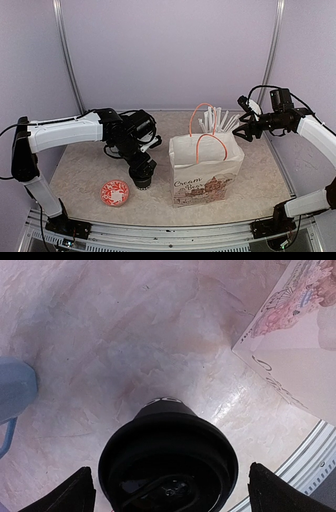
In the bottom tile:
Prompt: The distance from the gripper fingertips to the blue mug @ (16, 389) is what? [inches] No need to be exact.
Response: approximately 7in

